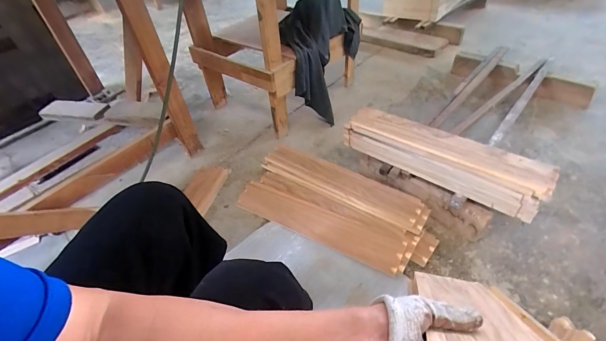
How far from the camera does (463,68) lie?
146.3 centimetres

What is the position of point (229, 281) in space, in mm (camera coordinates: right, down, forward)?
(-84, 126, 340)

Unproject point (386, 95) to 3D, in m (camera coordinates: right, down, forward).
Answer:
(0.402, -0.362, 1.438)

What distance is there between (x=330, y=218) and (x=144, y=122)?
2.588ft

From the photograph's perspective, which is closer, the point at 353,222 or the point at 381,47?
the point at 353,222

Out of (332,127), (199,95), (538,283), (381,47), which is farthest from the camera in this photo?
(381,47)

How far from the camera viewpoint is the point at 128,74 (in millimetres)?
1303

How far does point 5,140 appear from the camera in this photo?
1253mm

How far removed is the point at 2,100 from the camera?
139.3 centimetres

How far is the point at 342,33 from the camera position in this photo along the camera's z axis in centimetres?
132.7

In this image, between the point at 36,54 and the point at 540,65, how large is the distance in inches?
89.81

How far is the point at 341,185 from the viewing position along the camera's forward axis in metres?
0.94

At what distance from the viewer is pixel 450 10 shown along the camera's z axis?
6.891 ft

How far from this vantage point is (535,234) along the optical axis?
84.7cm

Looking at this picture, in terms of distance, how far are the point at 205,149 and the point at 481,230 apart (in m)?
0.97

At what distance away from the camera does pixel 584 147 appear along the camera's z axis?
42.59 inches

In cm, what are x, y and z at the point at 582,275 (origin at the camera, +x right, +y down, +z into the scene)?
(70.5, 26.4, 75.5)

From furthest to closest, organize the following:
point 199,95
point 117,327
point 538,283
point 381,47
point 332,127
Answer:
point 381,47, point 199,95, point 332,127, point 538,283, point 117,327

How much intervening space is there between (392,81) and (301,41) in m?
0.57

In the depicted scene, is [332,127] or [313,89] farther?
[332,127]

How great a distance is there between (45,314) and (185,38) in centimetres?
176.1

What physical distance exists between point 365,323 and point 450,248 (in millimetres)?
709

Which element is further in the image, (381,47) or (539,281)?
(381,47)
